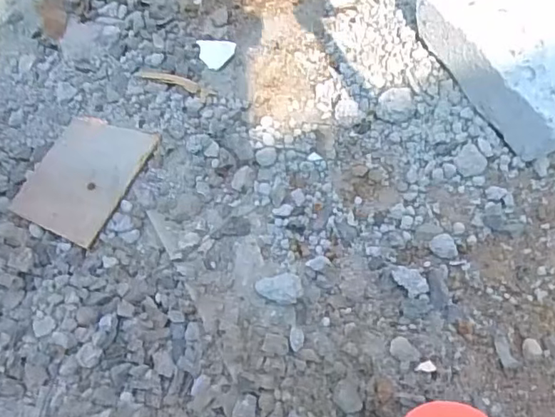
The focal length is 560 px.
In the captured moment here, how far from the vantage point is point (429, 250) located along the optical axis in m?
0.594

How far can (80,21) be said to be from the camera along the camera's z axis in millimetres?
751

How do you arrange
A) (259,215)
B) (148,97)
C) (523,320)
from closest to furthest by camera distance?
(523,320) → (259,215) → (148,97)

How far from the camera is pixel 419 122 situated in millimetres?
633

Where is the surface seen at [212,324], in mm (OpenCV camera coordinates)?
(-67, 118, 568)

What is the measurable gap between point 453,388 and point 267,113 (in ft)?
1.225

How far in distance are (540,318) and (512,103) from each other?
0.225 meters

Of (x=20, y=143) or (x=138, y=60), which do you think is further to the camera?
(x=138, y=60)

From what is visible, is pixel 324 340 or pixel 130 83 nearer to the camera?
pixel 324 340

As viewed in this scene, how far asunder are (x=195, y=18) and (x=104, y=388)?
0.489 m

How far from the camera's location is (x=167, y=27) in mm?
755

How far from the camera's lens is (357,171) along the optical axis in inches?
25.16

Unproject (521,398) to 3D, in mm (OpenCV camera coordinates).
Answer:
(236, 183, 536)

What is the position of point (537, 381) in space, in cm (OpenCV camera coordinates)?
(25.2, 16.8, 54.0)

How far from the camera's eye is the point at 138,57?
28.88 inches

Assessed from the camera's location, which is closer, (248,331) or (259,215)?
(248,331)

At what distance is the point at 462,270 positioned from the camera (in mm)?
586

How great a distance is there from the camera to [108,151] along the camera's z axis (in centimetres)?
64.7

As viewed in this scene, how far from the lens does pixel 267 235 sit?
629 mm

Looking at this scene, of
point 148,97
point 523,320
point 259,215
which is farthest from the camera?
point 148,97

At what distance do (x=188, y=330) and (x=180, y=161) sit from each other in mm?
206

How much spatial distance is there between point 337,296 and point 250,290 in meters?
0.094

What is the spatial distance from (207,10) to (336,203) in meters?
0.334
